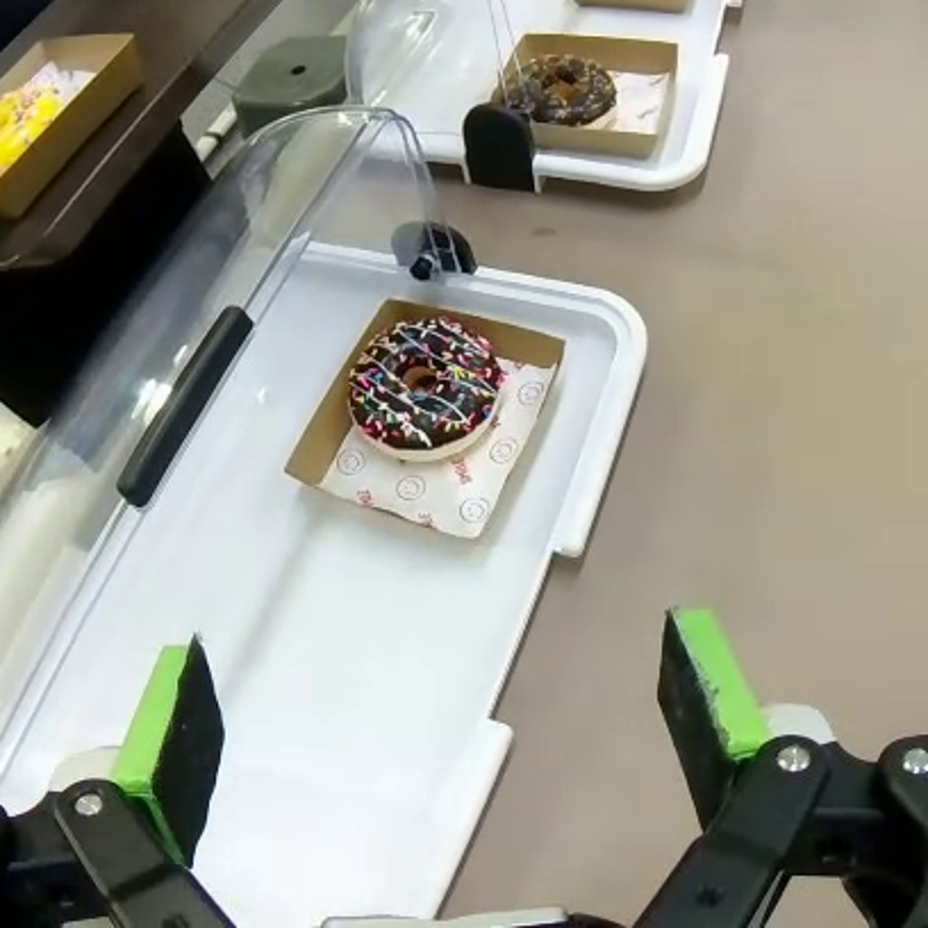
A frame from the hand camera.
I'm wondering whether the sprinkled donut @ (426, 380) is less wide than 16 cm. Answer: yes
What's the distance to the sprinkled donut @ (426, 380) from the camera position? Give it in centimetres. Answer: about 49.9 cm
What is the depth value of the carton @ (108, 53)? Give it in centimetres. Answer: about 45.7 cm
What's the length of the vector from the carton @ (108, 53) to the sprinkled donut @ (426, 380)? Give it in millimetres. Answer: about 286 mm
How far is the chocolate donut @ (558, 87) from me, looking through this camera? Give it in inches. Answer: about 25.3 in
